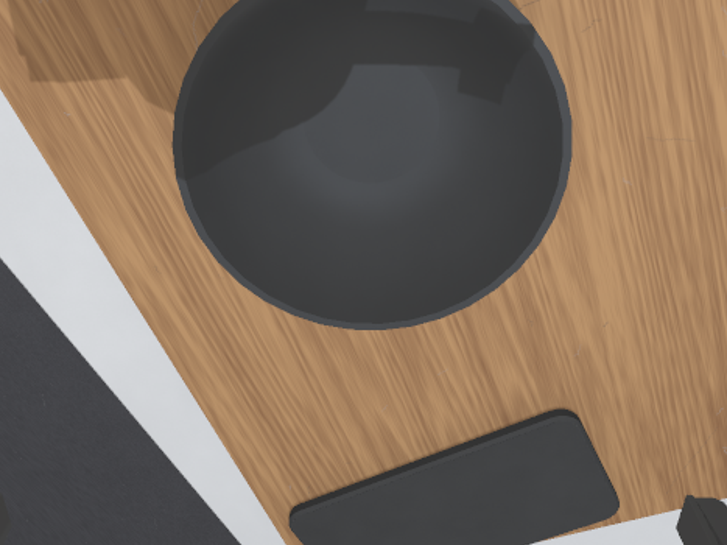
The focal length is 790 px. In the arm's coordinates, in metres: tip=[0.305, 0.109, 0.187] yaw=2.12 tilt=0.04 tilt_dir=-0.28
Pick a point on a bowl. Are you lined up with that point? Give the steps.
Bowl: pixel (372, 140)
Spot straight below the gripper: (359, 107)
Error right in the image ≈ 0.005 m
Error up in the image ≈ -0.013 m
Image right, in the arm's axes = (cos(yaw), sin(yaw)) = (cos(2.12), sin(2.12)) = (-0.522, 0.853)
Image up, in the arm's axes = (-sin(yaw), cos(yaw)) = (-0.853, -0.522)
Move = error right × image right + error up × image up = 0.005 × (-0.522, 0.853) + (-0.013) × (-0.853, -0.522) = (0.008, 0.011) m
Target = tip + move = (0.305, 0.109) + (0.008, 0.011) = (0.313, 0.120) m
Distance to move = √(0.008² + 0.011²) = 0.014 m
Lined up (within 0.02 m)? 0.014 < 0.02, so yes
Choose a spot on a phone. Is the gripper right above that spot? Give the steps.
Phone: pixel (458, 505)
Spot straight below the gripper: (359, 107)
Error right in the image ≈ 0.053 m
Error up in the image ≈ -0.205 m
Image right, in the arm's axes = (cos(yaw), sin(yaw)) = (cos(2.12), sin(2.12)) = (-0.522, 0.853)
Image up, in the arm's axes = (-sin(yaw), cos(yaw)) = (-0.853, -0.522)
Move = error right × image right + error up × image up = 0.053 × (-0.522, 0.853) + (-0.205) × (-0.853, -0.522) = (0.147, 0.152) m
Target = tip + move = (0.305, 0.109) + (0.147, 0.152) = (0.452, 0.261) m
Distance to move = √(0.147² + 0.152²) = 0.211 m
Lined up (within 0.02 m)? 0.211 ≥ 0.02, so no
